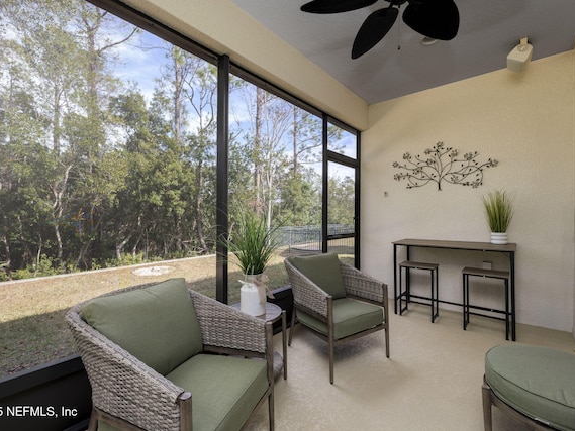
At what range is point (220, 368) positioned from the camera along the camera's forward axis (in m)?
1.47

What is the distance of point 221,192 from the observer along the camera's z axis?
7.82 feet

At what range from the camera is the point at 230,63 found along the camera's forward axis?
2466 mm

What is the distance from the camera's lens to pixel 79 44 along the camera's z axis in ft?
5.41

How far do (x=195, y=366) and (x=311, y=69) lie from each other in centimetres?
303

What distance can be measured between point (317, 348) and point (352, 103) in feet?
10.3

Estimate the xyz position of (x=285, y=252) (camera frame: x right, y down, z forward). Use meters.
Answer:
(-0.02, 0.40, 3.01)

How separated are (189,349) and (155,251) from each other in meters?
0.79

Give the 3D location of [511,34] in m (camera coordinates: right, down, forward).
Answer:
(2.08, -1.68, 2.58)

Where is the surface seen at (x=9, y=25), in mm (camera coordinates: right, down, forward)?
(-1402, -959, 1420)

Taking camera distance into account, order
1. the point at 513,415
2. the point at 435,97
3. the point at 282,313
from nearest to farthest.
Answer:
the point at 513,415 < the point at 282,313 < the point at 435,97

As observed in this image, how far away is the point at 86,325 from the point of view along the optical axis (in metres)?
1.24

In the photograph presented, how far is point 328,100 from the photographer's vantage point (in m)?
3.38

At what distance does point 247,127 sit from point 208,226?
3.43 ft

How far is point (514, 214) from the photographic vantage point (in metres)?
3.20

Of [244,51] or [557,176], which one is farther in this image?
[557,176]

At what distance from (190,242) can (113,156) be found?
84cm

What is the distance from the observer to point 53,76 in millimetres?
1547

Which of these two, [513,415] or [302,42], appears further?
[302,42]

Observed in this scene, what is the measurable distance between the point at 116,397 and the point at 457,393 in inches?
82.9

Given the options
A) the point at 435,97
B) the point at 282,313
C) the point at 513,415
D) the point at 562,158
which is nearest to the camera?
the point at 513,415

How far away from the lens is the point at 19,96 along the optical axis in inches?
57.0

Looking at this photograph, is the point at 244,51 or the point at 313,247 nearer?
the point at 244,51
